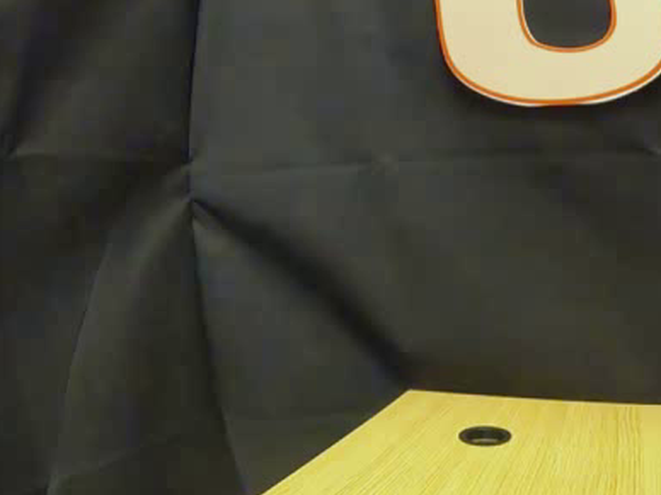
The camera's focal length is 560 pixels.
The spot at pixel x=380, y=68 appears at a camera distance of 62.9 centimetres.
Behind the spot at pixel x=19, y=438, at a greater camera distance, sits the spot at pixel x=532, y=189, by 13.5 centimetres.
The spot at pixel x=436, y=412 appears at a camera distance of 60.9 centimetres.
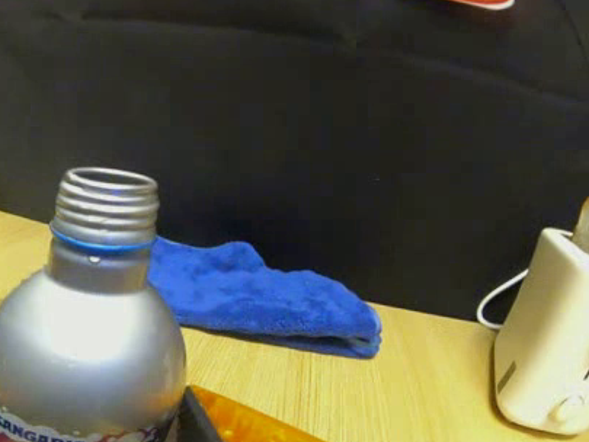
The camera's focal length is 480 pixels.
The spot at pixel x=7, y=364 appears at a camera distance of 8.9 centimetres.
Behind the spot at pixel x=114, y=231, at a greater camera distance, sits the spot at pixel x=179, y=244, by 40.5 centimetres.
The spot at pixel x=54, y=308 appears at a camera distance of 9.6 centimetres.
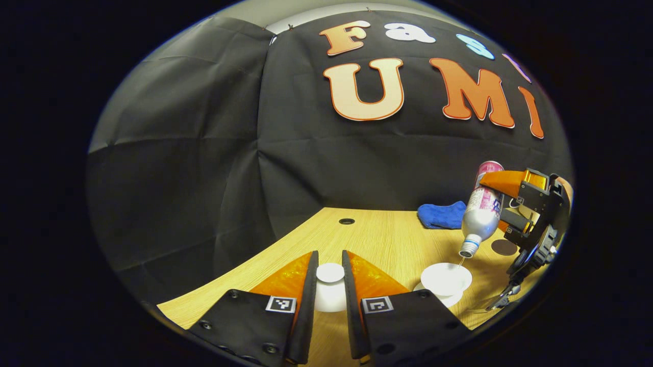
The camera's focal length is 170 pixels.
The spot at pixel x=360, y=185 appears at a camera distance of 61.1 centimetres.
Behind the spot at pixel x=204, y=153, at a greater camera distance, sits the spot at pixel x=275, y=190, by 28.2 centimetres.
The spot at pixel x=425, y=217 appears at a camera distance of 46.4 centimetres.
